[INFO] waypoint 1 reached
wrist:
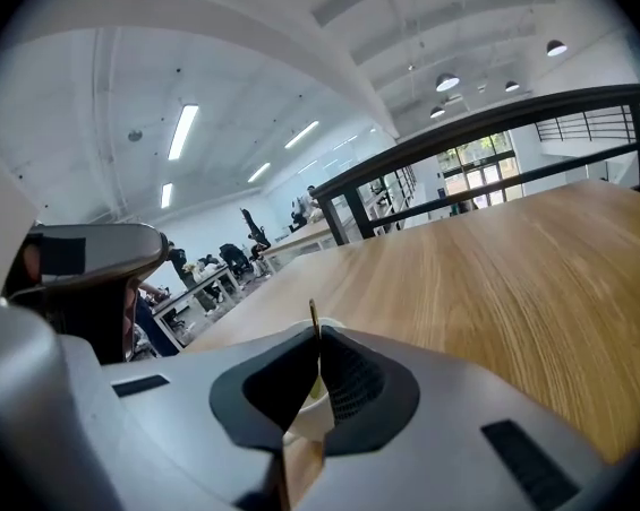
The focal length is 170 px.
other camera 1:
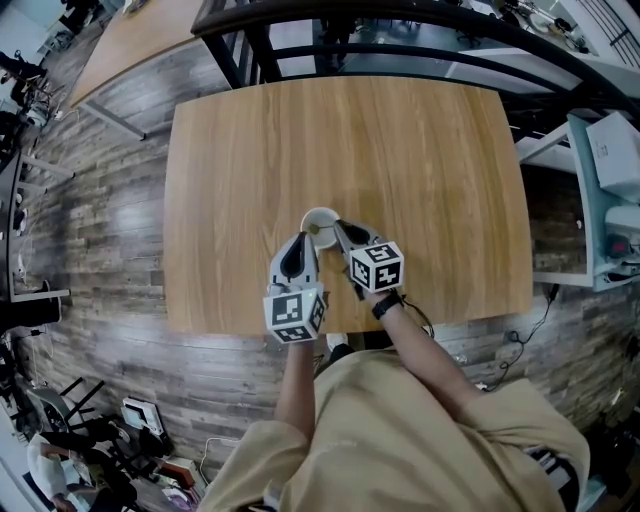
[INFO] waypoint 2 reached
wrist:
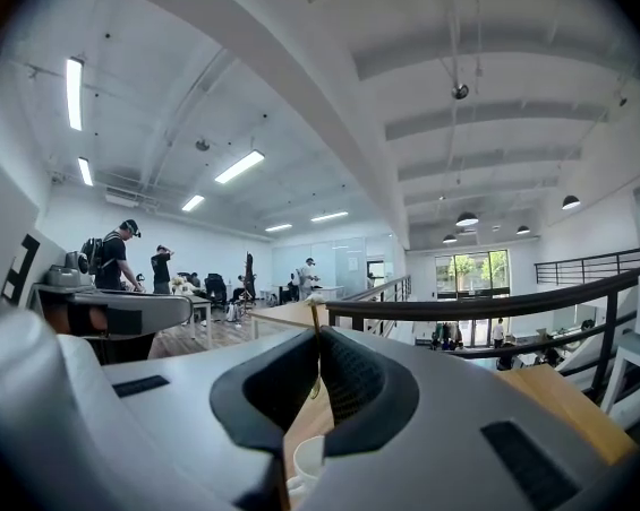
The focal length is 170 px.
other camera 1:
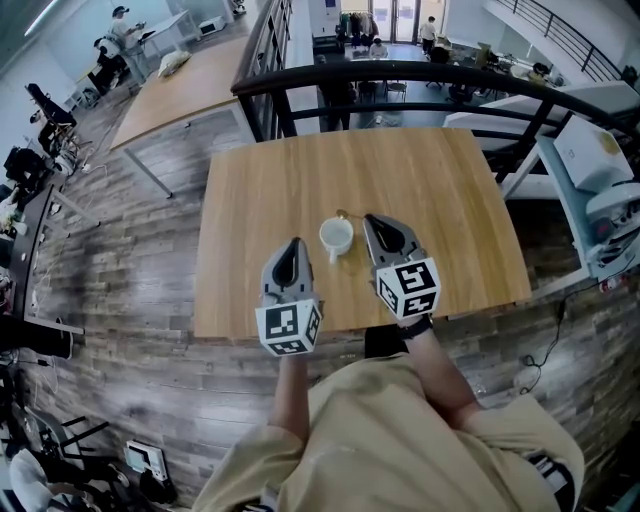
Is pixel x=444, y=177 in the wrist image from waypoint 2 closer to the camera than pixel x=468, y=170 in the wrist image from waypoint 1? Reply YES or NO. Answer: YES.
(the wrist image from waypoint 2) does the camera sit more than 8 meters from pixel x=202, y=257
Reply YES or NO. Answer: NO.
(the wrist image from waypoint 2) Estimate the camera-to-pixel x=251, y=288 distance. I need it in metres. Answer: 4.07
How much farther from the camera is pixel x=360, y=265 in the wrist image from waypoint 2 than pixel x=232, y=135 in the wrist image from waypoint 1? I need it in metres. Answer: 1.82
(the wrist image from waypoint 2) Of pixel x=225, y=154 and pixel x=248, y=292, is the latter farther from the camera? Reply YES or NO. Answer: YES.
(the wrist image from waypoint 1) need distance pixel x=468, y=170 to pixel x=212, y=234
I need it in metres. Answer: 9.12
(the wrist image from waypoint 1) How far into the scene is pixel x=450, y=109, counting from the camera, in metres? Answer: 3.56
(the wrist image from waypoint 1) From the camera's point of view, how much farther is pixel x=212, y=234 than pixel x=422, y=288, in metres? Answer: 4.90
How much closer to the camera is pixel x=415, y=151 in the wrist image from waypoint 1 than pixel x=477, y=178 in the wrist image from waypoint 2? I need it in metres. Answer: 2.91
